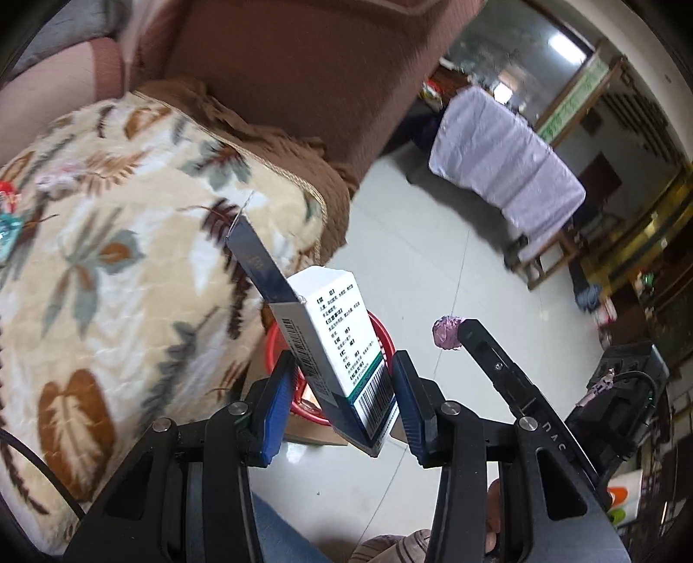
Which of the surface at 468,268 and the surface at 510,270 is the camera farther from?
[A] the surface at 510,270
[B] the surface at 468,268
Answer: [A] the surface at 510,270
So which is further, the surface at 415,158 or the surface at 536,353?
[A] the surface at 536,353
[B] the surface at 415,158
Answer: [B] the surface at 415,158
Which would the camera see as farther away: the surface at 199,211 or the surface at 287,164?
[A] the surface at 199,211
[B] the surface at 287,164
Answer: [B] the surface at 287,164
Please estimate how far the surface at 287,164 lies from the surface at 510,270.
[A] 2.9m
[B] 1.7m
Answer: [B] 1.7m
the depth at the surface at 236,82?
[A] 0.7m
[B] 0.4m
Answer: [B] 0.4m
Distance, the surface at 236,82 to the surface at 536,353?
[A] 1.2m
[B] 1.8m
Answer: [B] 1.8m
